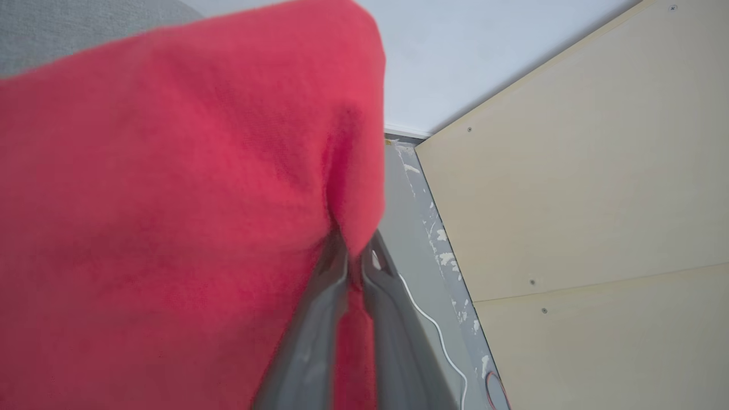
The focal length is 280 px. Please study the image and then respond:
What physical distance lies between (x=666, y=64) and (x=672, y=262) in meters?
0.345

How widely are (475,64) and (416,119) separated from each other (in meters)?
0.191

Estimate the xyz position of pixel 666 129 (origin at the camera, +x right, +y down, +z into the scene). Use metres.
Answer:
(0.524, -0.167, 0.456)

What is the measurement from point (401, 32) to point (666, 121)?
0.487 m

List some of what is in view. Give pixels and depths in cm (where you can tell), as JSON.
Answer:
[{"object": "grey floor", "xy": [416, 227]}, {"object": "pale wall", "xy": [484, 45], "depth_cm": 53.8}]

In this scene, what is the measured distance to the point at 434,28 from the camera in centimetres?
48.1

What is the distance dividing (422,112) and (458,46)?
0.195m

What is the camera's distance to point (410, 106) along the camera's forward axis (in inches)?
26.55

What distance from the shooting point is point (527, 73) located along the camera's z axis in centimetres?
63.9

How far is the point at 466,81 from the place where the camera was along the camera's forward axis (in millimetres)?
631

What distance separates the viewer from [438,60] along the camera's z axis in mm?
552

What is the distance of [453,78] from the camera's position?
611 millimetres

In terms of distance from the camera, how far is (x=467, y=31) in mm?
498

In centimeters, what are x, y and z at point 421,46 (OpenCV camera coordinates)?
(10.3, -33.2, 51.1)

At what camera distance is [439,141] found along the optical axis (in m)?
0.804
